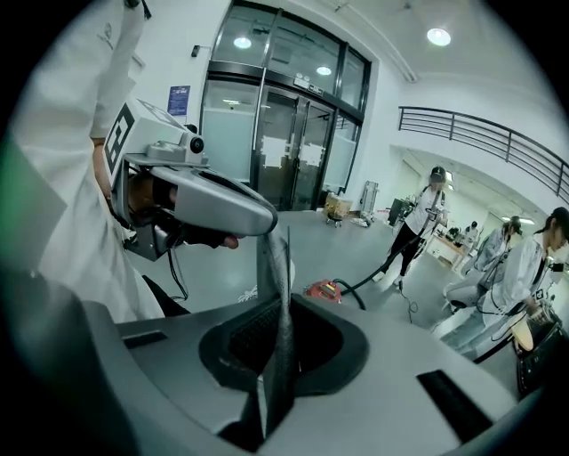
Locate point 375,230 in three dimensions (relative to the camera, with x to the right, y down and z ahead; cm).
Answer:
(233.5, 4.2, 315.4)

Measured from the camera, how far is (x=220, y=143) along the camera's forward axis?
1.96 metres

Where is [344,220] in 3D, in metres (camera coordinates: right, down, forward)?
(1.484, -0.209, 3.282)

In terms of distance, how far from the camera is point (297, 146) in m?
2.49

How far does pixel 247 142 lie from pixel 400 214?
17.422 ft

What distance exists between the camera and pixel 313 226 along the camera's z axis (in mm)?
2676

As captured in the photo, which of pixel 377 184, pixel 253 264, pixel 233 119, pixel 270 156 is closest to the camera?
pixel 253 264

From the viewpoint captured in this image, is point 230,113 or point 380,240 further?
point 380,240

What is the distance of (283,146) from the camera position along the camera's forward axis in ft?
7.84

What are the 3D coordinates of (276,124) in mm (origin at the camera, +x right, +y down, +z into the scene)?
(-193, -1925, 2116)

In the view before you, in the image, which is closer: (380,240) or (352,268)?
(352,268)

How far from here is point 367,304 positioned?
1267 mm

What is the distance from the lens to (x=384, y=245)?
2539 mm

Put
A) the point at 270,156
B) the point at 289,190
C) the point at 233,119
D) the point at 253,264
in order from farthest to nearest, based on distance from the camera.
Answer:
the point at 289,190, the point at 270,156, the point at 233,119, the point at 253,264

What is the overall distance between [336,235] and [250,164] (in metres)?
2.14

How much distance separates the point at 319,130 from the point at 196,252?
3195mm

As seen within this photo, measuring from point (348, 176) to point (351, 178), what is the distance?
0.335ft

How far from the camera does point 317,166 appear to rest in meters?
2.91

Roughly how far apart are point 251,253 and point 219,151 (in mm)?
1831

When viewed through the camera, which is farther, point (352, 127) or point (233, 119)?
point (352, 127)

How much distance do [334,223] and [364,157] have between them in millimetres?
1951

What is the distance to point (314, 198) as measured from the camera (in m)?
3.33

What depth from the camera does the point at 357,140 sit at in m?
2.94
